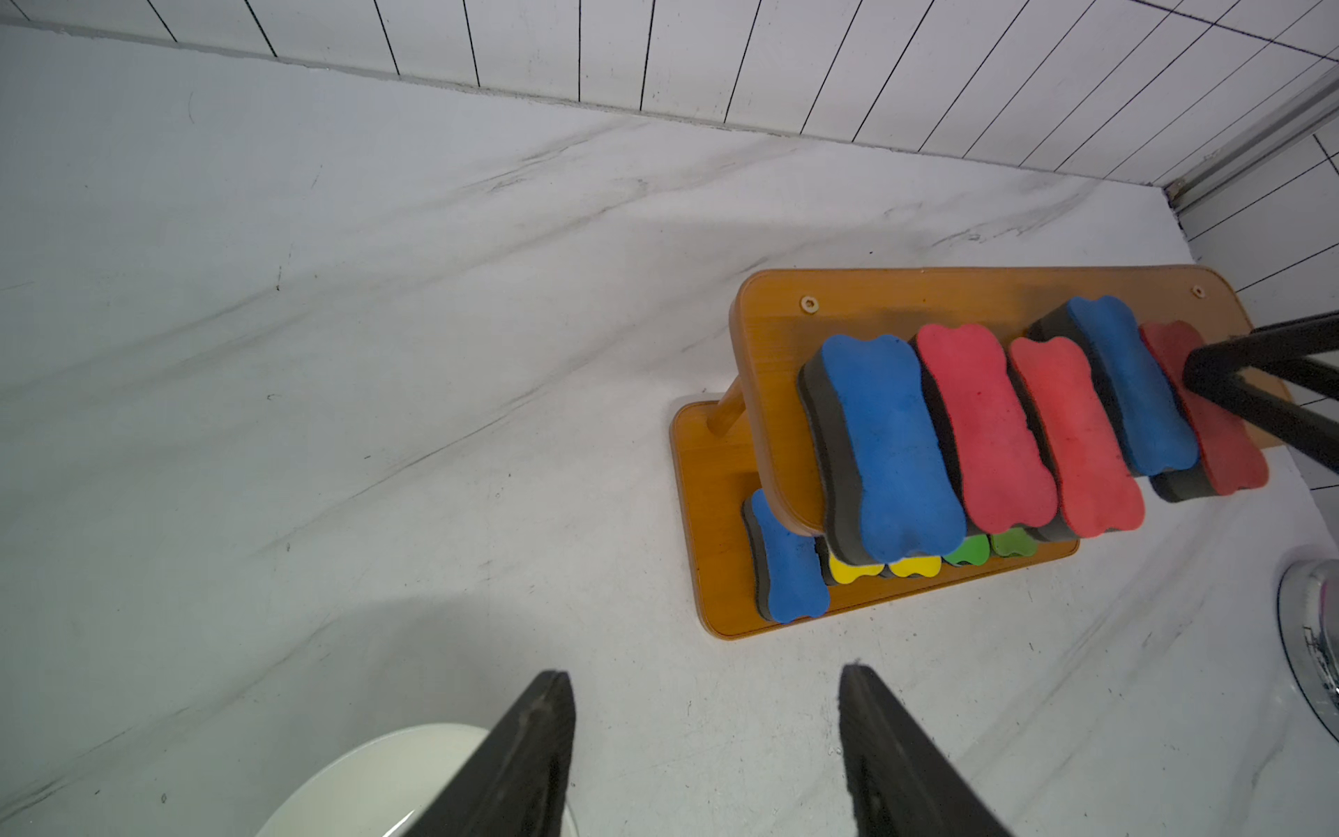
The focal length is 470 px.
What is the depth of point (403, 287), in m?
0.29
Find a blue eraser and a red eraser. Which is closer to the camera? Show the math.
Blue eraser: pixel (895, 510), depth ≈ 14.1 cm
Red eraser: pixel (1099, 489), depth ≈ 16.3 cm
Comparison: 14.1 < 16.3
Closer: blue eraser
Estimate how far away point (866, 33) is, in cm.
36.8
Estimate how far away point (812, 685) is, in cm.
27.8
